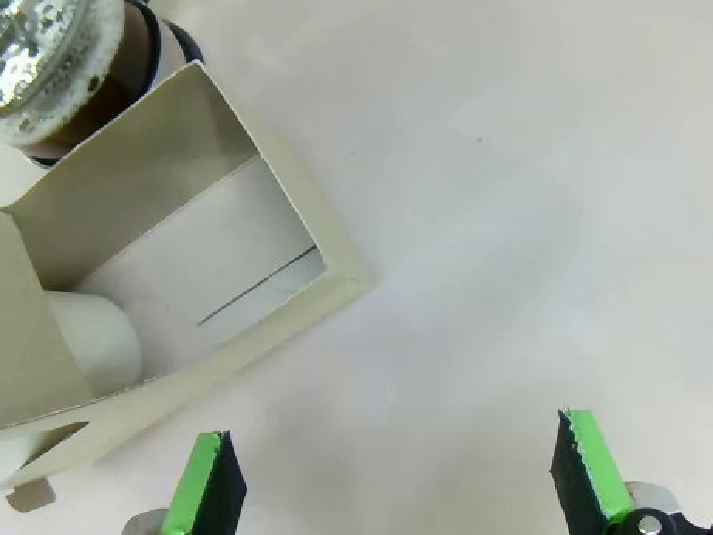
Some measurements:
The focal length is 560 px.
<question>in the picture how much farther away the cup at pixel <101, 347> is than the jar at pixel <0, 25>
Use centimetres. Roughly is fine.</question>
<answer>I'd say 9 centimeters.</answer>
<question>Next: the spot at <194, 220> or the carrier at pixel <187, 112>, which is closer to the camera?</question>
<answer>The carrier at pixel <187, 112>, by the look of it.</answer>
<question>I want to know how far the spot at <396, 212> is from the camera. Use centimetres. Roughly is fine.</question>
<answer>Estimated at 25 centimeters.</answer>
<question>How far into the scene is the spot at <173, 362>, counting from the camera? Use centimetres. Roughly is fine.</question>
<answer>It's roughly 26 centimeters from the lens.</answer>
<question>Give the depth of the spot at <102, 313> relative to the camera. Use centimetres. Roughly is fine.</question>
<answer>Its depth is about 25 centimeters.</answer>
<question>Along the viewing direction, how far away is the spot at <529, 177>? Use centimetres. Roughly is fine.</question>
<answer>24 centimeters, roughly.</answer>
